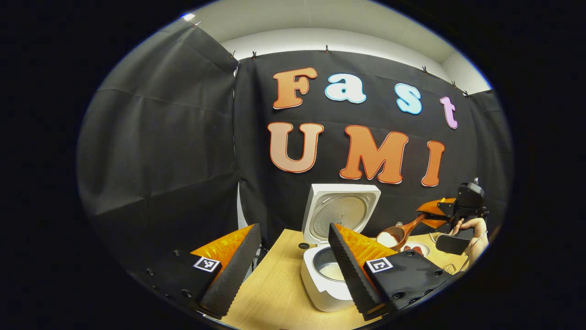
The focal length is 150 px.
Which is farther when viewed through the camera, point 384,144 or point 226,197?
point 226,197

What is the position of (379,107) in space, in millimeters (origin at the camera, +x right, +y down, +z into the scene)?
(465, -363, 637)

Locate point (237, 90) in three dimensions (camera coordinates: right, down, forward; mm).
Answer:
(-380, -591, 823)

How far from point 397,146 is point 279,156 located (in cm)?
67.0

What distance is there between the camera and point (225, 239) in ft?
0.346

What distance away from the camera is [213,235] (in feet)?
2.138

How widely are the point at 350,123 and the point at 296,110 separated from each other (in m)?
0.303

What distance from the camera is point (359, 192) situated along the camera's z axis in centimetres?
38.1

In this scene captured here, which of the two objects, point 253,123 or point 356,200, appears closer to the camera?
point 356,200

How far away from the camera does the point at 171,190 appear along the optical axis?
0.425 metres

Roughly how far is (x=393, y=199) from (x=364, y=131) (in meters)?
0.455

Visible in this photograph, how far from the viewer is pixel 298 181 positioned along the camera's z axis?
82.5 cm

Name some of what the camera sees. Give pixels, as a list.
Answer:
- white rice cooker (320,293)
- wooden spoon (393,237)
- wooden table (274,293)

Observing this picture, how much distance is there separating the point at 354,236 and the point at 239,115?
3.125 feet

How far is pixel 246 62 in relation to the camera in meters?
0.794

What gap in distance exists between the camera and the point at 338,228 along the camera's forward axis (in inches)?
5.16

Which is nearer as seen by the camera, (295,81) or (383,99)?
(383,99)

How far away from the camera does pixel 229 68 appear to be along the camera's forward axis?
0.721 meters
